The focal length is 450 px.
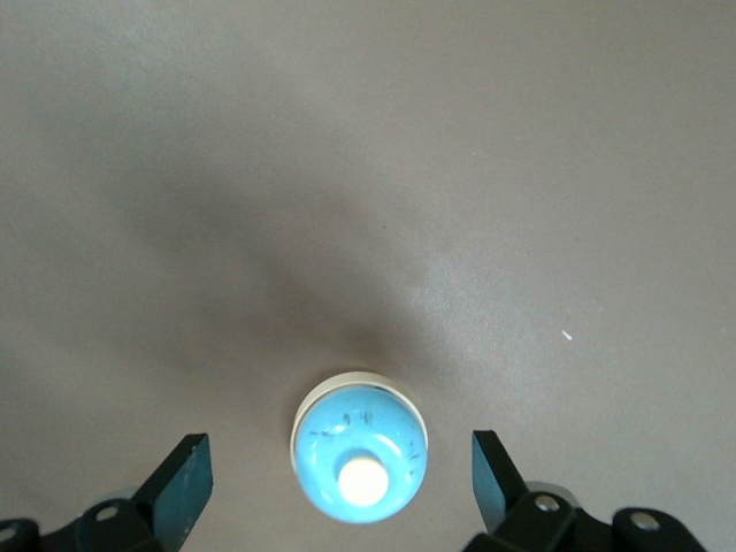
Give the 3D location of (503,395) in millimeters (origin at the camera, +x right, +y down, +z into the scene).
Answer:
(65, 57, 218)

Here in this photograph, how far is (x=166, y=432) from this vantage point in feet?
0.70

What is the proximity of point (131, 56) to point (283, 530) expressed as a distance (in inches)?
9.23

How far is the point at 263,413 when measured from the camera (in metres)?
0.21

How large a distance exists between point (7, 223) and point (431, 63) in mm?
208

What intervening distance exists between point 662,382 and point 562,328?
59 mm

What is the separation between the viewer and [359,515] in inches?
7.23

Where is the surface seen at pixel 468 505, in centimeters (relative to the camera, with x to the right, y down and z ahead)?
(4.9, 11.4, 22.2)

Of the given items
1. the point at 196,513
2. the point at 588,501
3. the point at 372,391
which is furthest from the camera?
the point at 588,501

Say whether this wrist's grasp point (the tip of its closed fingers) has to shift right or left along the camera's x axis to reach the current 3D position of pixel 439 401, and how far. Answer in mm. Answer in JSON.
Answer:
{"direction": "right", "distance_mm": 44}

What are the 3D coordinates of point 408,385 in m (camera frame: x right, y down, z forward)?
(0.018, 0.052, 0.215)

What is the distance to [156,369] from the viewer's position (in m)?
0.21

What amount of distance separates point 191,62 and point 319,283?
0.12m

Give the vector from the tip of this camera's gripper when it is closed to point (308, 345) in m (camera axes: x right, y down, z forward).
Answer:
(-0.019, -0.028, 0.048)

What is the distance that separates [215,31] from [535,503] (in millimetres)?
218

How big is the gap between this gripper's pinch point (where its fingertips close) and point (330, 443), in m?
0.02

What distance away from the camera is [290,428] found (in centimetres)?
21.5

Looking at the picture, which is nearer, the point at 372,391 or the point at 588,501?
the point at 372,391

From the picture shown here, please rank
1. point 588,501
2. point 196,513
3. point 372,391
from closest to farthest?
point 196,513 → point 372,391 → point 588,501

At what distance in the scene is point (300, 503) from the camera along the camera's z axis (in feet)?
0.71

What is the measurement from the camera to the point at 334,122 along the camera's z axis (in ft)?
0.67

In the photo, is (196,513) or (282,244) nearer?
(196,513)

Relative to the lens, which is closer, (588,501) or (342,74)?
(342,74)

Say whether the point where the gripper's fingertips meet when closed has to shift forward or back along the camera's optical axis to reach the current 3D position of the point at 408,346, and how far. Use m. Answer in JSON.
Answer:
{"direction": "forward", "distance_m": 0.050}

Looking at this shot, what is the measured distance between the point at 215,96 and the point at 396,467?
180mm

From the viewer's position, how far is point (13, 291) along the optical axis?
20.4cm

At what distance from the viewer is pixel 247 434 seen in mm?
214
